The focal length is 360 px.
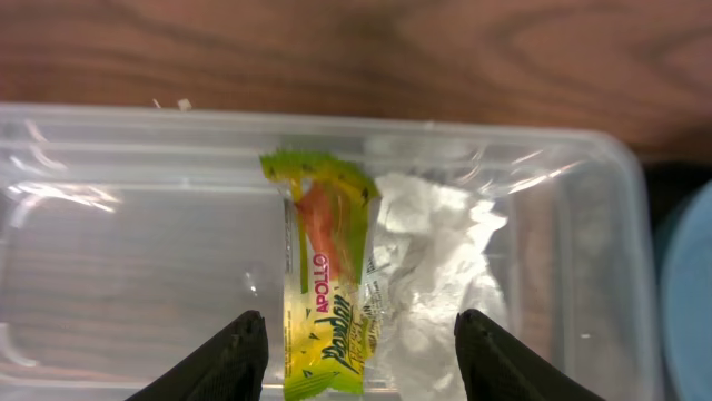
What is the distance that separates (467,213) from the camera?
8.86 inches

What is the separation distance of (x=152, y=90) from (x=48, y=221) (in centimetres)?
10.2

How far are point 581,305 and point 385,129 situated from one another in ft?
0.548

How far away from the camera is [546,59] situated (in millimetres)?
253

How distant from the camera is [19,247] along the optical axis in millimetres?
215

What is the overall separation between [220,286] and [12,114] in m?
0.174

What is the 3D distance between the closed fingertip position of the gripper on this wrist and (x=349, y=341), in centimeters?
9.0

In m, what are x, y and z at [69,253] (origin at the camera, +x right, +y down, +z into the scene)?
(-0.175, 0.032, 0.216)

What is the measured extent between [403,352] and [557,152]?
6.51 inches

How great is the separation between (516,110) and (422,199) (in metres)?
0.095

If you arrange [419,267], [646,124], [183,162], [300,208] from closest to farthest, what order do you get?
1. [300,208]
2. [419,267]
3. [183,162]
4. [646,124]

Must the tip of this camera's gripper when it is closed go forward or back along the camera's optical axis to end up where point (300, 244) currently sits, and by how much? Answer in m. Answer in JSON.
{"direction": "forward", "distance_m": 0.071}

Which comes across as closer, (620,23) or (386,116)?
(386,116)

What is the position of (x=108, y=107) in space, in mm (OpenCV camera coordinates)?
(-163, -61, 233)

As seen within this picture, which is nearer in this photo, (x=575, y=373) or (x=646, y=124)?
(x=575, y=373)

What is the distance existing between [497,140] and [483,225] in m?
0.060

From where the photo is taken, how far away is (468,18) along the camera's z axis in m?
0.255

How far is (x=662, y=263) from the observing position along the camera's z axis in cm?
22.6

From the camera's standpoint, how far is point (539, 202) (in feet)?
0.773

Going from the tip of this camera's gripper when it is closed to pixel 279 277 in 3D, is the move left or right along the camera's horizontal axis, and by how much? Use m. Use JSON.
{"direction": "left", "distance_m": 0.047}

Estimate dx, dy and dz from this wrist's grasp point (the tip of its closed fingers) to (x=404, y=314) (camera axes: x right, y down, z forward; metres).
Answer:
(0.026, 0.029, 0.104)

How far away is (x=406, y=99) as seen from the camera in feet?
0.798

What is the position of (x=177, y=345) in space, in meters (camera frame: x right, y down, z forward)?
(-0.107, 0.085, 0.211)

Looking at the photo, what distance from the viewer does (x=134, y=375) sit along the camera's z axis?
0.678 ft

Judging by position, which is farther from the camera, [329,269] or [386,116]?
[386,116]

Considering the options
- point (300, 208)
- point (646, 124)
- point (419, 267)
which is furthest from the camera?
point (646, 124)

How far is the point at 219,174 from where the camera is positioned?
229 millimetres
